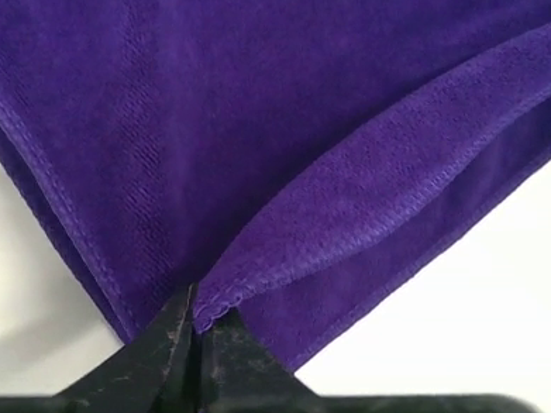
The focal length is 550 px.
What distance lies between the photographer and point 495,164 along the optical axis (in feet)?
0.85

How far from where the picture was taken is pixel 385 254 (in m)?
0.23

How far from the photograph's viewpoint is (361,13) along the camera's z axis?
0.23 m

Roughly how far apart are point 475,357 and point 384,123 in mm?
144

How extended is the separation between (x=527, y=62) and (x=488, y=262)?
0.10m

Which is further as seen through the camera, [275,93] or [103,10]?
[275,93]

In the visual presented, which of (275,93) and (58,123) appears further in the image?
(275,93)

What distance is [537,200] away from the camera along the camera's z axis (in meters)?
0.29

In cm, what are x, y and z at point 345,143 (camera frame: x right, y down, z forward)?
(2.3, -2.1, 18.7)

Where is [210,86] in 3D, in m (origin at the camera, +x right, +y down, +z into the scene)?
(-0.023, -0.042, 0.197)

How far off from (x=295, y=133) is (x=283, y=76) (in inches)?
0.86

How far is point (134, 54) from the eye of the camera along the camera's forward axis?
7.04 inches

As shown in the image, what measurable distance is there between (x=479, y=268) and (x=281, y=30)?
0.15 m

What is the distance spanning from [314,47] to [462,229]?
102mm

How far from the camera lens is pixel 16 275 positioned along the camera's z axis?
0.17m

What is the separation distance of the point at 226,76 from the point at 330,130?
0.05m

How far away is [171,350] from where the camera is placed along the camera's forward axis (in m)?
0.10

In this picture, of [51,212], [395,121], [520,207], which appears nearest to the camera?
[51,212]

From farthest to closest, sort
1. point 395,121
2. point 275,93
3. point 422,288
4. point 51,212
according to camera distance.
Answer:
point 422,288 > point 275,93 > point 395,121 > point 51,212

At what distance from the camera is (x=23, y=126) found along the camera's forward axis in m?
0.16

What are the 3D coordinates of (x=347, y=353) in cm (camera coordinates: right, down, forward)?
(3.0, 6.2, 23.4)

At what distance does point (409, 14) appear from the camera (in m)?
0.24

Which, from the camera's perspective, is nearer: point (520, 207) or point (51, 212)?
point (51, 212)
